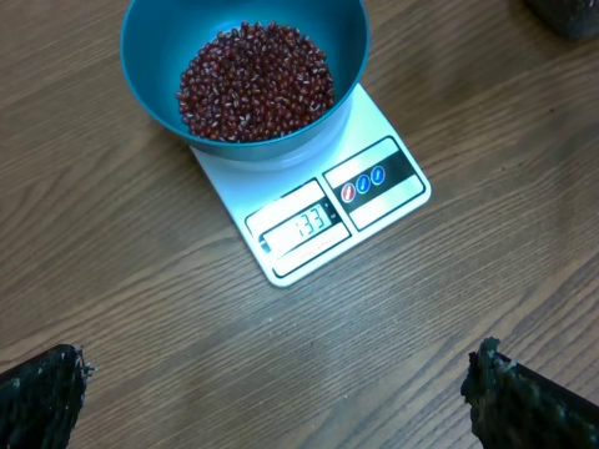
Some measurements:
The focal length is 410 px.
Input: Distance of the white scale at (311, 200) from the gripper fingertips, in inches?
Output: Estimated at 9.3 inches.
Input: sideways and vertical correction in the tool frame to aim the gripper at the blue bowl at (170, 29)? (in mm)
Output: The gripper should go 86 millimetres left and 72 millimetres up.
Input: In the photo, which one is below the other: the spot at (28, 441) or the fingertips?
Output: The spot at (28, 441) appears below the fingertips in the photo.
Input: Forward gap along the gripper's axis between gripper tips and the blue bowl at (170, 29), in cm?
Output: Around 27.5 centimetres to go.
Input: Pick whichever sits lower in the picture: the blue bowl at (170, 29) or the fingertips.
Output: The fingertips are lower in the picture.
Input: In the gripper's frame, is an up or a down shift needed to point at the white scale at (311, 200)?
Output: You'd move down.
